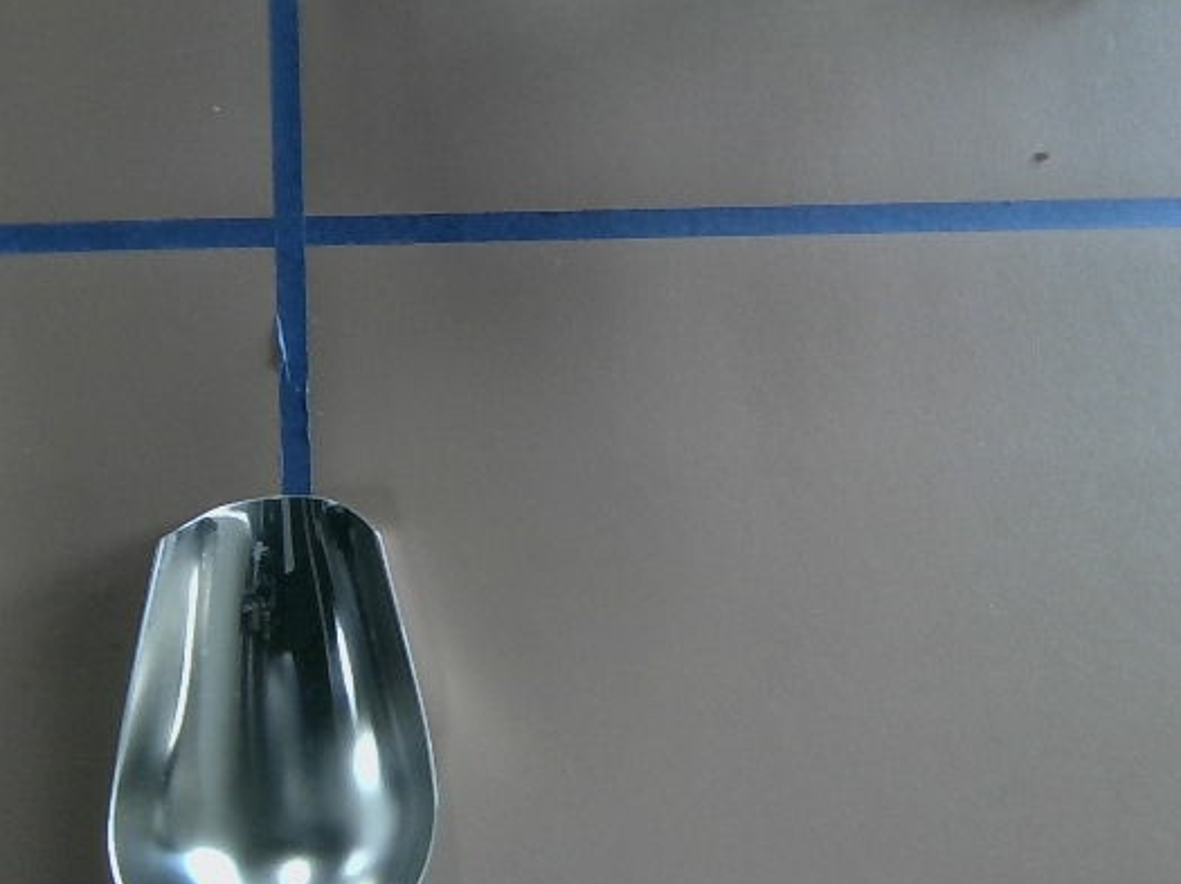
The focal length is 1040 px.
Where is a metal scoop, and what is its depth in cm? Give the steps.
Position in the image: (273, 790)
Edge pixels: (119, 741), (435, 789)
Size in pixels = √((435 - 119)² + (789 - 741)²) = 320 px
Real size ≈ 9.8 cm
Distance = focal length × real size / size in pixels = 1040 × 9.8 / 320 = 31.9 cm
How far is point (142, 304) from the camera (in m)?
0.35
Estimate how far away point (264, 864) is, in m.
0.33
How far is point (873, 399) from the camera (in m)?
0.36
